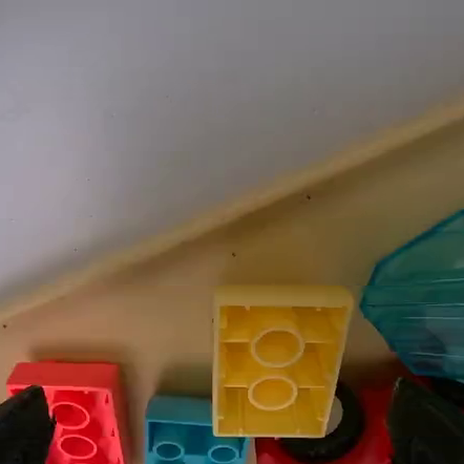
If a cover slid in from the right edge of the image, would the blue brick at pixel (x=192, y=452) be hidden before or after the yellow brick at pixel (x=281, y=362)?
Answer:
After.
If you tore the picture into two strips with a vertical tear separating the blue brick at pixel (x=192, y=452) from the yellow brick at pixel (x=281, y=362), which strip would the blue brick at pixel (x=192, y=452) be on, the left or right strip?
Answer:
Left.
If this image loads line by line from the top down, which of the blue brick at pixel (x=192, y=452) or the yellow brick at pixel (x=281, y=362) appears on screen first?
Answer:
The yellow brick.
